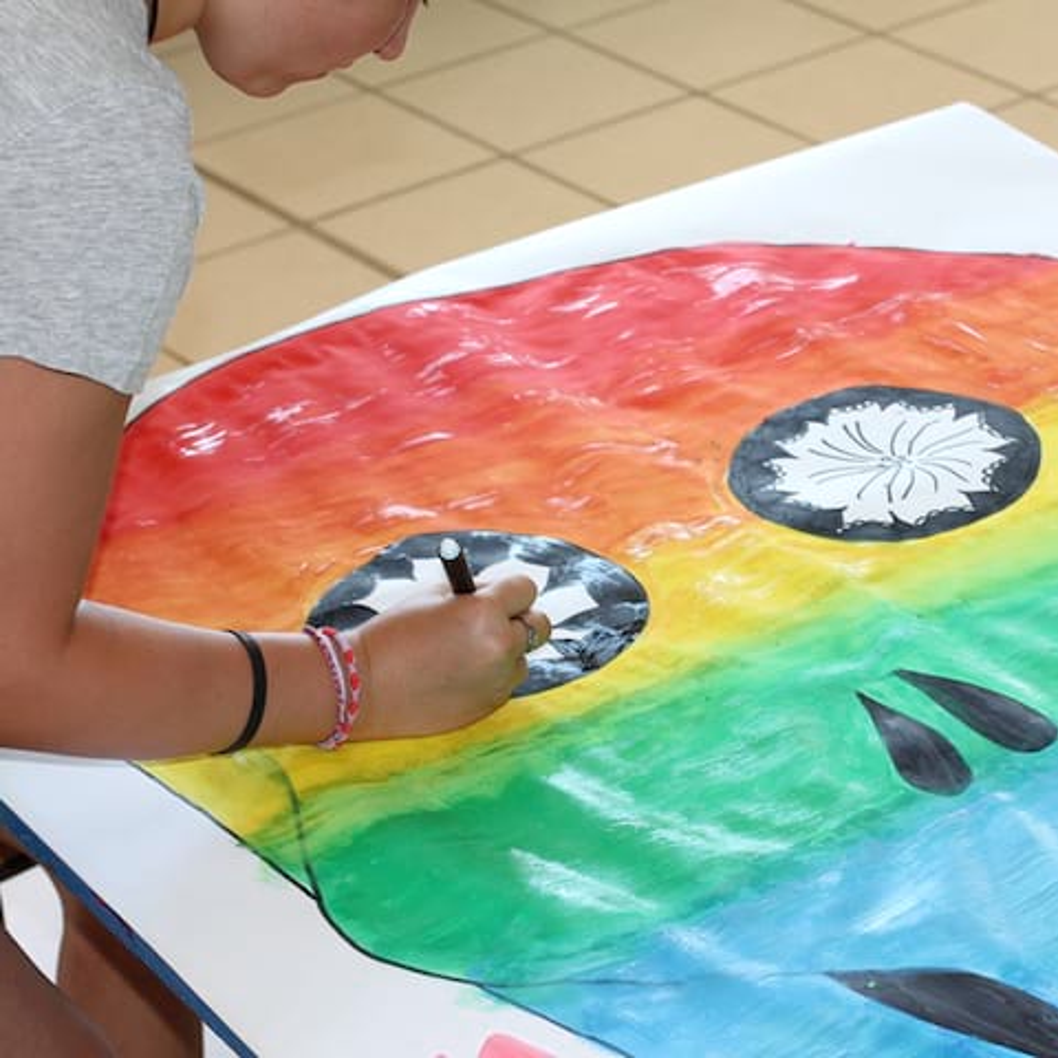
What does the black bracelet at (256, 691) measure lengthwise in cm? 6 centimetres
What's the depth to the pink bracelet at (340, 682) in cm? 173 centimetres
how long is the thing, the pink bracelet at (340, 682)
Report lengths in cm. 6 centimetres
